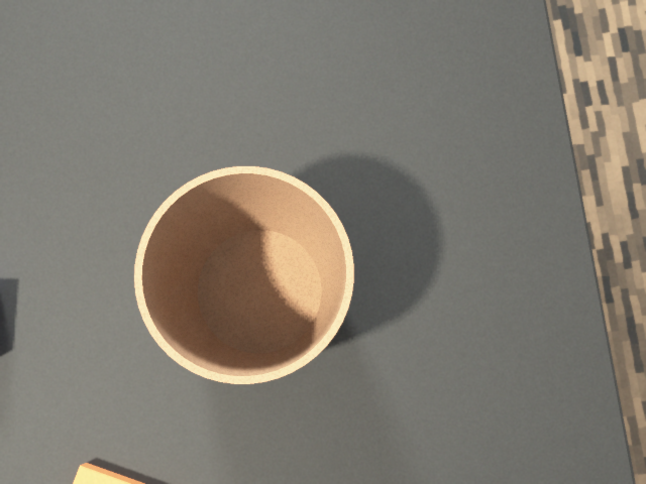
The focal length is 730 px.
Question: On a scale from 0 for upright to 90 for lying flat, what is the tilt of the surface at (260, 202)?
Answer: 7°

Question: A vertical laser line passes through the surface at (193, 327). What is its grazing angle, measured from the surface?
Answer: 12°

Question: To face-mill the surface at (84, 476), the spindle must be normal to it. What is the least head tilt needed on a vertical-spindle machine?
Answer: 0°

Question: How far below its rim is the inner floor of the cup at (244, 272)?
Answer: 7.2 centimeters

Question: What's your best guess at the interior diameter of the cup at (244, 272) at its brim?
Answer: 7.6 centimeters

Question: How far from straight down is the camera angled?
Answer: 9°

